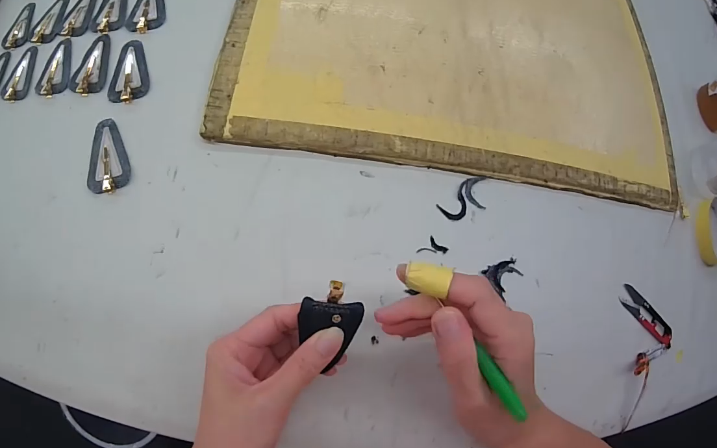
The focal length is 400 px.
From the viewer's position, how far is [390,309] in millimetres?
252

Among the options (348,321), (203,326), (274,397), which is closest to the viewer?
(274,397)

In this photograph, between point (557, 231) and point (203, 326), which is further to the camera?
point (557, 231)

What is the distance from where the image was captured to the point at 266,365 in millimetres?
251

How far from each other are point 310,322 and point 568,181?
0.263m

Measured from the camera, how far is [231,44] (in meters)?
0.309

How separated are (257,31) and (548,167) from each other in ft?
0.941

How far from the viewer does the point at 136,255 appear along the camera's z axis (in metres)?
0.279

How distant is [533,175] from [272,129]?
0.752ft

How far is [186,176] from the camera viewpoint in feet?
0.971

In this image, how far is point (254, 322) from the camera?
23.5 cm

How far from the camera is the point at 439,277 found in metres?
0.219

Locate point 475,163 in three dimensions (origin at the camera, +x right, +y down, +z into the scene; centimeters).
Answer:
(9.9, -4.8, 32.4)

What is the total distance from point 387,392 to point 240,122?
0.240 metres

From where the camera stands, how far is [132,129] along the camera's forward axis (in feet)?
0.968

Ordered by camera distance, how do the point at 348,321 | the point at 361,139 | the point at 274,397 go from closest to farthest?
the point at 274,397 → the point at 348,321 → the point at 361,139

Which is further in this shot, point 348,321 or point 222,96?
point 222,96

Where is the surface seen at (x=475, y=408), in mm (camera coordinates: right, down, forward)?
(73, 107, 211)

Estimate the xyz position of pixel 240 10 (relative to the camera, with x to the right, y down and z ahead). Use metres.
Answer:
(-0.101, -0.194, 0.315)

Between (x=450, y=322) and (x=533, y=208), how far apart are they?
173 mm

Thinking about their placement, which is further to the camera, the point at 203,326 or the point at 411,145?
the point at 411,145

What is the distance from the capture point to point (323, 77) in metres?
0.317

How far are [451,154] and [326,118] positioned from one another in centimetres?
10.7
